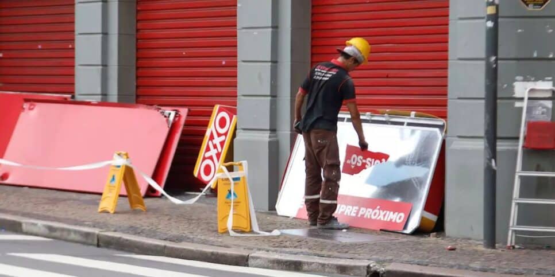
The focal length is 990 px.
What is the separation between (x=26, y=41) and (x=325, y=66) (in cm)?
759

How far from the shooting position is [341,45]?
13242mm

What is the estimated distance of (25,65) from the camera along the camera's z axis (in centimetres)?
1709

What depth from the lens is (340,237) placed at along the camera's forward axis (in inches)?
427

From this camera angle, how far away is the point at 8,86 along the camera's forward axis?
1733cm

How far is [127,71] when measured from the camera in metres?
15.7

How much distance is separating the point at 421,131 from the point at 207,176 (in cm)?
376

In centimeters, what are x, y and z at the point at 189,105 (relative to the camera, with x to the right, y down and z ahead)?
(-135, -51, 1520)

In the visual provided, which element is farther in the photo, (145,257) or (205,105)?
(205,105)

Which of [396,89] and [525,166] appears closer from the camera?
[525,166]

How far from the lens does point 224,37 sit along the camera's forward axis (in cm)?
1463

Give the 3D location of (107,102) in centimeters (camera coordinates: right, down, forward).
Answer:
(-262, -56, 1529)

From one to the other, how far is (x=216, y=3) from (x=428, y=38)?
12.0 ft

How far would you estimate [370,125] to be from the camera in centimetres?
1230

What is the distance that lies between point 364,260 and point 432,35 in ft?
13.2

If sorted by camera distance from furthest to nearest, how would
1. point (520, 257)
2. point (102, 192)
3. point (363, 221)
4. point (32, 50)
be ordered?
point (32, 50), point (102, 192), point (363, 221), point (520, 257)

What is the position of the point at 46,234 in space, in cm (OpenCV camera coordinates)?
(-264, 110, 1139)

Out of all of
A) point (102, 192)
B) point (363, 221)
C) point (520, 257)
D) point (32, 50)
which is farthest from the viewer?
point (32, 50)

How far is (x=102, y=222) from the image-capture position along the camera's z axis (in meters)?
11.6

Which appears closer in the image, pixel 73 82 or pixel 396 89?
pixel 396 89

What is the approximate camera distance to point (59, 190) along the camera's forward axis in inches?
585

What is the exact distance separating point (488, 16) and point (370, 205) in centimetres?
289

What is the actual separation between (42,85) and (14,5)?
156 centimetres
